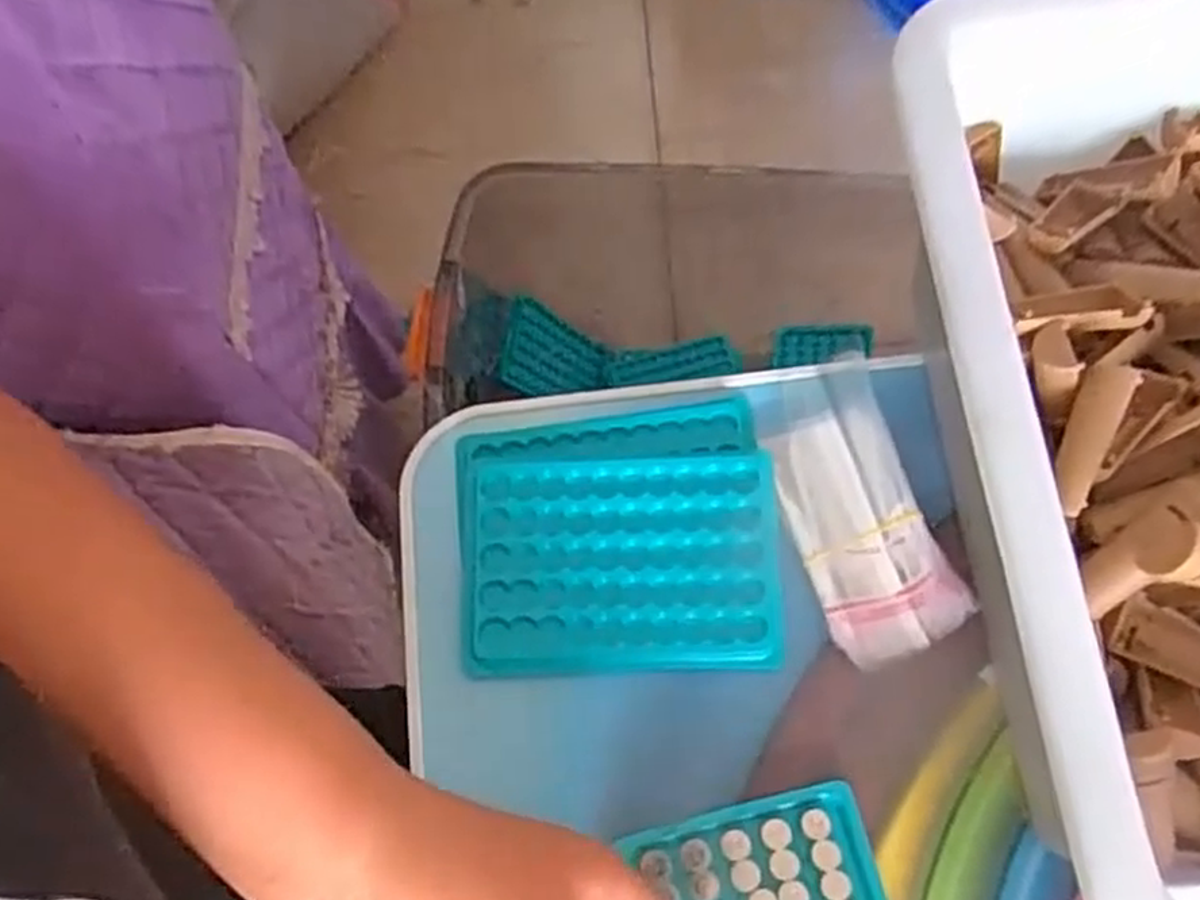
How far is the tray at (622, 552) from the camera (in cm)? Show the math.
Edges: (464, 564), (779, 564)
Real size ≈ 13.2 cm
Size in the image = 779 − 464 = 315 px
Focal length ≈ 960 px
Distance = focal length × real size / size in the image = 960 × 13.2 / 315 = 40.2 cm
